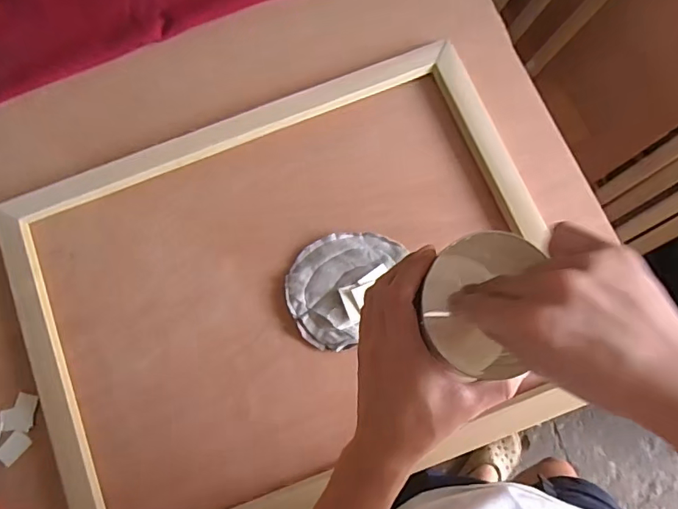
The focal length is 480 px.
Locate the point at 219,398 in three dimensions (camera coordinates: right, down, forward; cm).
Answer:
(-15.3, 18.4, 58.9)

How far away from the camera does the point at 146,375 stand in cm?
59.1

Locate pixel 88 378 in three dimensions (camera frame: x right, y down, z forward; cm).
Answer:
(-31.8, 15.7, 58.2)

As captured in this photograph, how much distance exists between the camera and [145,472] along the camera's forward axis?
554 mm

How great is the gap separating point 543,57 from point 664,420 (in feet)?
4.063

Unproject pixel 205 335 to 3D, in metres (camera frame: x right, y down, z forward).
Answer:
(-0.175, 0.107, 0.613)

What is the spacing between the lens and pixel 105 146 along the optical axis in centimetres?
71.2

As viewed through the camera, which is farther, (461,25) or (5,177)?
(461,25)

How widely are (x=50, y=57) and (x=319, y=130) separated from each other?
410mm

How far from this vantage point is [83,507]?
52.2 cm

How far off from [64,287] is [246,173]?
286 mm

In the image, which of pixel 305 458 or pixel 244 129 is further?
pixel 244 129

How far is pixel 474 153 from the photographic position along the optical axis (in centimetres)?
67.9

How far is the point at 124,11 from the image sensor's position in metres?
0.767

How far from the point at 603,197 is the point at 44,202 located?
1.263 meters

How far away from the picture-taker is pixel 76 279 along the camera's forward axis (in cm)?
62.8

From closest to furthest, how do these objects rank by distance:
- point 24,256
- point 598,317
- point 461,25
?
1. point 598,317
2. point 24,256
3. point 461,25

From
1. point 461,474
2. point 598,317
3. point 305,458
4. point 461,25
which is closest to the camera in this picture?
point 598,317

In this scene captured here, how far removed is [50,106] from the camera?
665 mm

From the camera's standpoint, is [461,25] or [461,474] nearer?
[461,25]

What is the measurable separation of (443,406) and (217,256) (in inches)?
15.93

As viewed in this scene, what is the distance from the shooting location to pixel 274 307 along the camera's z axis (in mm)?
617

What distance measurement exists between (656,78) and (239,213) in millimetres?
1132
